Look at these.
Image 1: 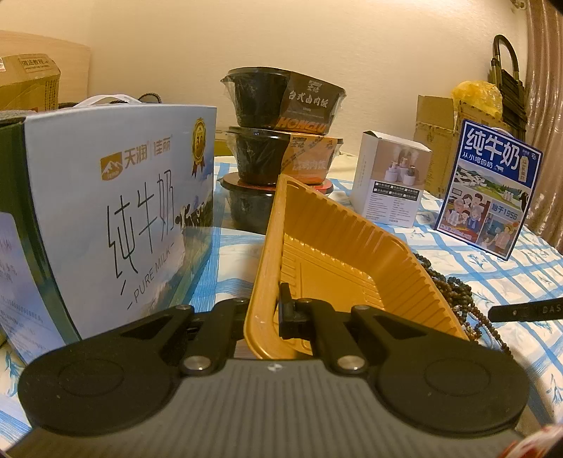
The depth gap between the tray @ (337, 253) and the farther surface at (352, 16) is 644 mm.
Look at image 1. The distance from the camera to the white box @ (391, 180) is 514 mm.
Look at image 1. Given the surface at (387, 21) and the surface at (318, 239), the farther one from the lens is the surface at (387, 21).
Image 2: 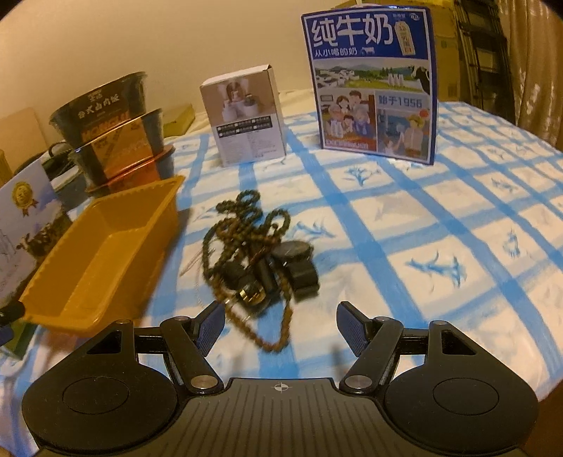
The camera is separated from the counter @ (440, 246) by 254 mm.
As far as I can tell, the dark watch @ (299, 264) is 244 mm from the camera.
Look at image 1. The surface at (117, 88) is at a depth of 1017 mm.
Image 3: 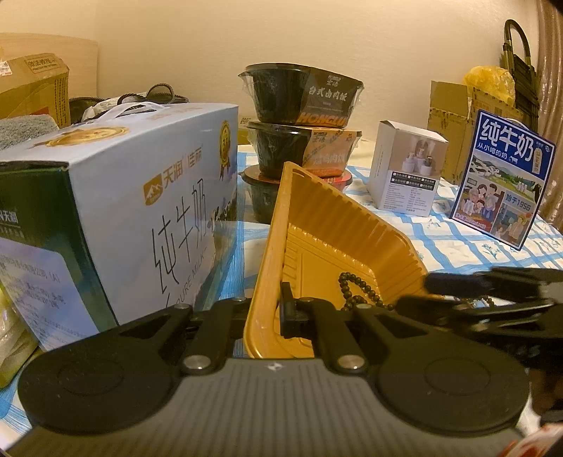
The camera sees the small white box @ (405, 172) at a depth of 506 mm.
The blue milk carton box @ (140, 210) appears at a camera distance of 108 mm.
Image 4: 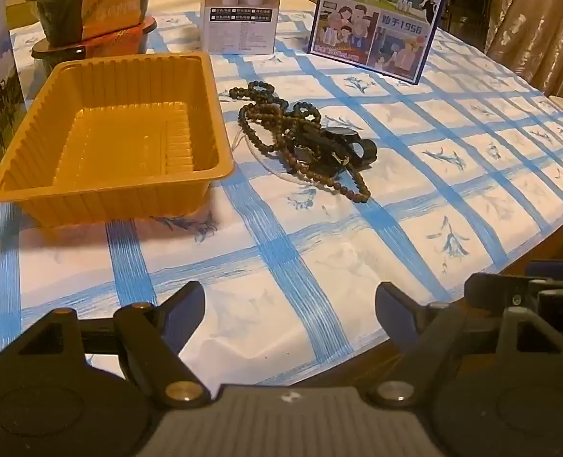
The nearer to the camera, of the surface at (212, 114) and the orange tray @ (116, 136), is the surface at (212, 114).
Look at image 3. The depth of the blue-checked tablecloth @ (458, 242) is 447 mm.
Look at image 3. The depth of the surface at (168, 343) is 68 mm.
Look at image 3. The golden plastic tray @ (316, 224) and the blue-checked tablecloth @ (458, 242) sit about 345 mm from each other.
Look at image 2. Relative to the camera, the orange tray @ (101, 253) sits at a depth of 376 mm.
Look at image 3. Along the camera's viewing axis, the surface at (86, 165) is 68 mm out.
